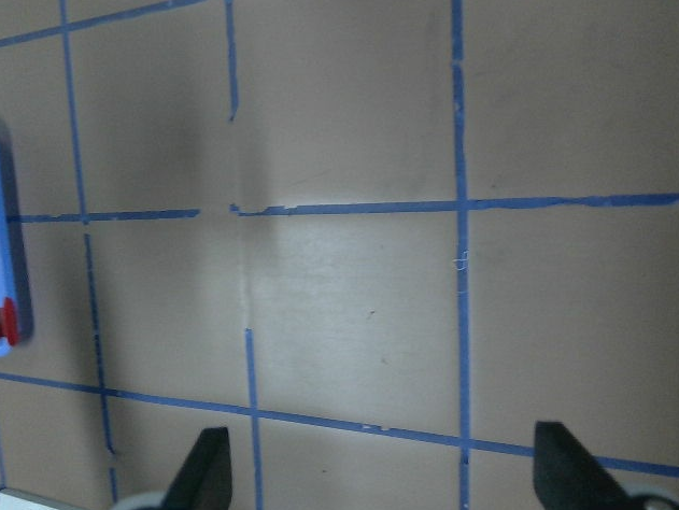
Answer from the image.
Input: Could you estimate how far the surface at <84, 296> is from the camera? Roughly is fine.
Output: About 67 centimeters from the camera.
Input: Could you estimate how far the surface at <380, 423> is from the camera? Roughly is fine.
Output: About 53 centimeters from the camera.
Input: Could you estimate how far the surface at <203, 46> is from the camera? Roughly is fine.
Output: About 55 centimeters from the camera.
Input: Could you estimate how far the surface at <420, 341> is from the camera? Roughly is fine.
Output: About 50 centimeters from the camera.
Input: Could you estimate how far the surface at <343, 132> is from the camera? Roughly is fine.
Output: About 50 centimeters from the camera.
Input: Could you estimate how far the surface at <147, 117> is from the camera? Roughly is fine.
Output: About 59 centimeters from the camera.
